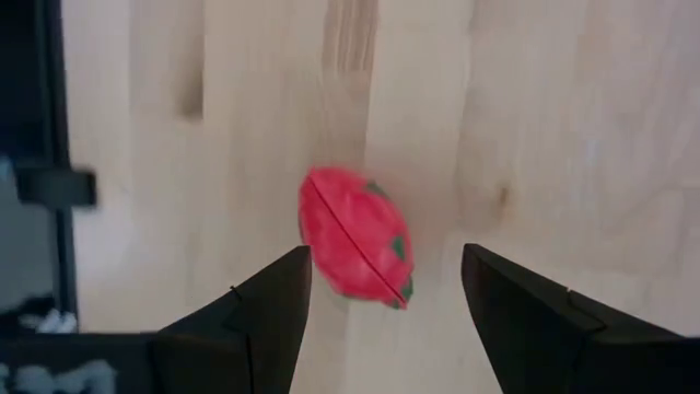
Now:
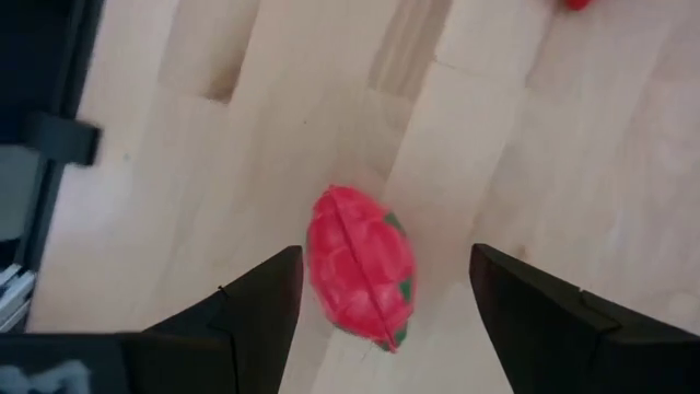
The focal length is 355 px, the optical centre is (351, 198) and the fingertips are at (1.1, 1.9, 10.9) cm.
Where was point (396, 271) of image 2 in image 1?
[386, 234]
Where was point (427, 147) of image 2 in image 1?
[393, 111]
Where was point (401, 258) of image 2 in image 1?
[389, 222]
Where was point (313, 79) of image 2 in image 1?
[271, 75]
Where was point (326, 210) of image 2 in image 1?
[310, 194]
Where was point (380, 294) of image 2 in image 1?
[376, 259]
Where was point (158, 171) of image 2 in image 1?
[154, 197]
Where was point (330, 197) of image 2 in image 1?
[311, 182]
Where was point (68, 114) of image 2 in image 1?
[61, 161]
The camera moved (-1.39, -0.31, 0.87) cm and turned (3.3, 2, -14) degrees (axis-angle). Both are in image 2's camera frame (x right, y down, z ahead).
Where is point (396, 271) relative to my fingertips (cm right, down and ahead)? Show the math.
Match in image 1: (386, 234)
Lens distortion: small
Corrected for the turn = (386, 234) rotated by (-3.3, -2, 14) degrees = (362, 260)
Parallax in x = 362 - 396 = -34 px
Pixels from centre = 362 - 351 = 11 px
Depth = (focal length * move right - pixels from centre * move ahead) / parallax = (355 * (-1.39) - 11 * 0.87) / (-34) = (-493.45 - 9.57) / (-34) = -503.02 / (-34) = 14.8 cm
Right of the camera = (x - centre x) * depth / focal length = (396 - 351) * 14.8 / 355 = 1.9 cm
Down from the camera = (y - centre y) * depth / focal length = (271 - 198) * 14.8 / 355 = 3.0 cm
From the fingertips = (right, down, depth) - fingertips = (1.9, 3.0, 14.8) - (1.1, 1.9, 10.9) = (0.8, 1.1, 3.9) cm
Would closing now pinch that exact spot? no
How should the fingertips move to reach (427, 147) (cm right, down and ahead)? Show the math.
Match in image 1: (393, 111)
Lens distortion: small
Corrected for the turn = (393, 111) rotated by (-3.3, -2, 14) degrees = (397, 144)
Parallax in x = 397 - 427 = -30 px
Pixels from centre = 397 - 351 = 46 px
Depth = (focal length * move right - pixels from centre * move ahead) / parallax = (355 * (-1.39) - 46 * 0.87) / (-30) = (-493.45 - 40.02) / (-30) = -533.47 / (-30) = 17.8 cm
Right of the camera = (x - centre x) * depth / focal length = (427 - 351) * 17.8 / 355 = 3.8 cm
Down from the camera = (y - centre y) * depth / focal length = (147 - 198) * 17.8 / 355 = -2.6 cm
From the fingertips = (right, down, depth) - fingertips = (3.8, -2.6, 17.8) - (1.1, 1.9, 10.9) = (2.7, -4.5, 6.9) cm
Would closing now pinch that exact spot? no
